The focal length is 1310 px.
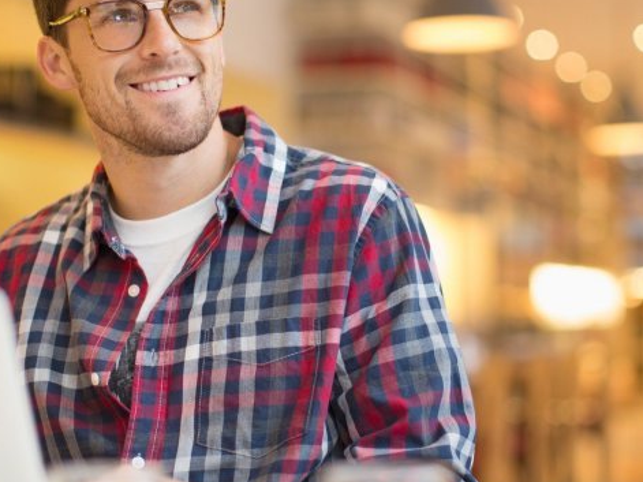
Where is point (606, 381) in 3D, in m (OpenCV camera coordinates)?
(1.52, 0.75, 6.98)

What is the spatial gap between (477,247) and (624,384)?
5.69m

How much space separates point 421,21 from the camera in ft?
19.2

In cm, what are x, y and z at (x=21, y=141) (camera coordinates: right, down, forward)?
(-139, -46, 609)

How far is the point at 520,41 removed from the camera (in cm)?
1147

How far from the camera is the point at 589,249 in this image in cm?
1541

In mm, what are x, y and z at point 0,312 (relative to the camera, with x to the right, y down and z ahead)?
(-235, 52, 965)

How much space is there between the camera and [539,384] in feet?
20.0

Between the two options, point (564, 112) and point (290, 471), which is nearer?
point (290, 471)

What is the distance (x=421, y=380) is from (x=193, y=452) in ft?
1.01

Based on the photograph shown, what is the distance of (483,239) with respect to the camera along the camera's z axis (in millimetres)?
10662

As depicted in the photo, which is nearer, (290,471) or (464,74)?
(290,471)

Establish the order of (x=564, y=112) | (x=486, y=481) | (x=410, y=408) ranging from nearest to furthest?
(x=410, y=408), (x=486, y=481), (x=564, y=112)

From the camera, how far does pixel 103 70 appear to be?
181 centimetres

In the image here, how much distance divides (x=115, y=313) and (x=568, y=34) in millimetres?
9906

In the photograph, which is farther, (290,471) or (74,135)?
(74,135)

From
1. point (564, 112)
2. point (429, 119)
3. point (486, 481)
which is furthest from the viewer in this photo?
point (564, 112)

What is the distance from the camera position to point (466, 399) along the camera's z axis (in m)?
1.61

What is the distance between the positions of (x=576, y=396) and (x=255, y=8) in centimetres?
332

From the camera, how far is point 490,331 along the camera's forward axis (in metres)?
10.9

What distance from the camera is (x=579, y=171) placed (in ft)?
50.1

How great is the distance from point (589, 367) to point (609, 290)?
7535mm

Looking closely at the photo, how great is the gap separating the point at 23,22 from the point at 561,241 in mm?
8856
